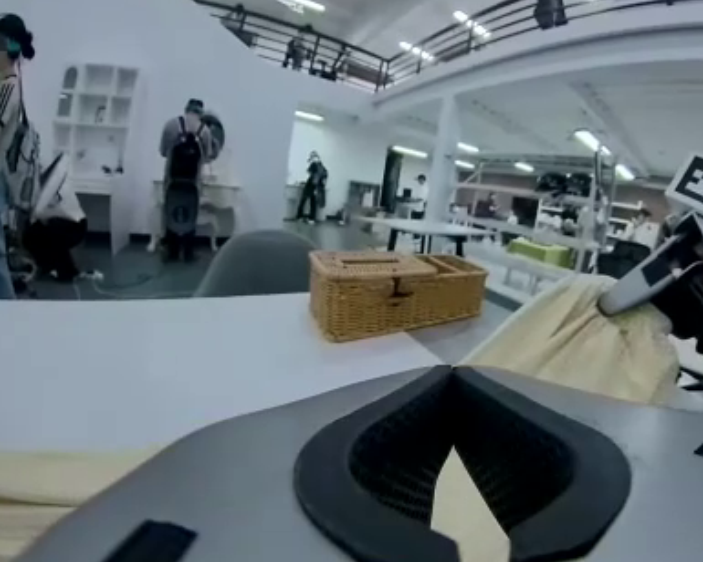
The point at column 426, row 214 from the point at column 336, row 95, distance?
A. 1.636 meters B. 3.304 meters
B

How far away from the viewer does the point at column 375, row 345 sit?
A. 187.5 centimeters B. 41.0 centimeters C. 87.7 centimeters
B

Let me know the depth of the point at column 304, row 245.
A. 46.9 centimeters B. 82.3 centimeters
B

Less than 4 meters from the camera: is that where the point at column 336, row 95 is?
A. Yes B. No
B

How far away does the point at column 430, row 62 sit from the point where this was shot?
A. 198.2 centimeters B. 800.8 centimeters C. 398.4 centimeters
C

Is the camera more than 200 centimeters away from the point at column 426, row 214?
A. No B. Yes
B

